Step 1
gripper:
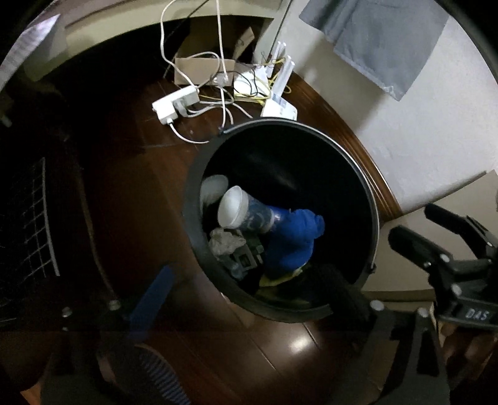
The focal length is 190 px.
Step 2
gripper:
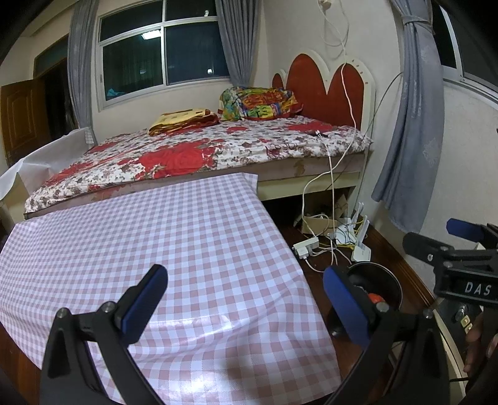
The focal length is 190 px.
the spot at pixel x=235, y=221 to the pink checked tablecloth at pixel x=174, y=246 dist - 0.154 m.
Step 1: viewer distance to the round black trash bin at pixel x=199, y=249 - 0.161 m.
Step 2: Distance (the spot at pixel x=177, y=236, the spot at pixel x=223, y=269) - 0.153 m.
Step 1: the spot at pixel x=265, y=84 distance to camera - 0.559 m.
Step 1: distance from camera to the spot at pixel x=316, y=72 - 0.491 m.
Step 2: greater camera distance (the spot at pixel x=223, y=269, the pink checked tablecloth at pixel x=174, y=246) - The pink checked tablecloth at pixel x=174, y=246.
